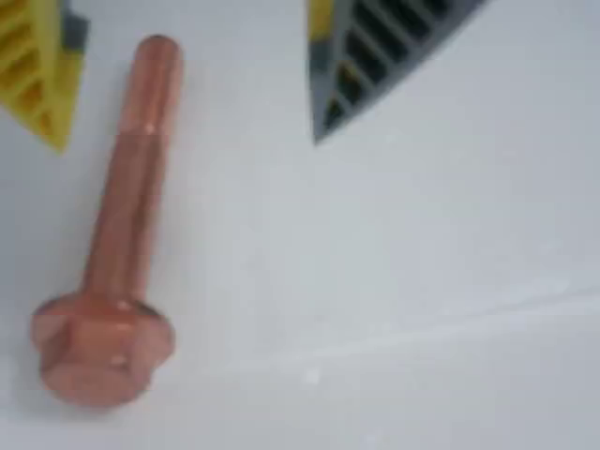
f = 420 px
Give the depth of pixel (312, 156) relative to the camera. (Unit: inches) -> approx. 6.2 inches
How much distance separates the camera from pixel (205, 119)? (Unit: inches) -> approx. 6.1 inches
distance from pixel (205, 119) to pixel (312, 156)? (Unit: inches) -> approx. 1.6 inches
